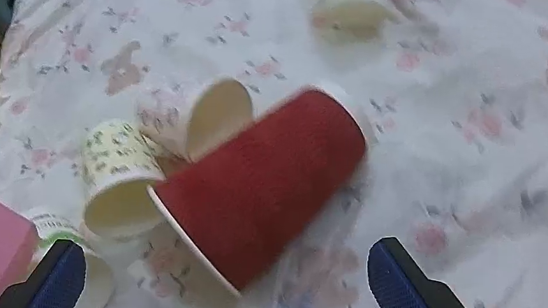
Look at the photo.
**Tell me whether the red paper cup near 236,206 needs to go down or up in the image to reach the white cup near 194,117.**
Up.

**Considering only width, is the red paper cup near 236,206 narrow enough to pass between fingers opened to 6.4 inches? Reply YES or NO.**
YES.

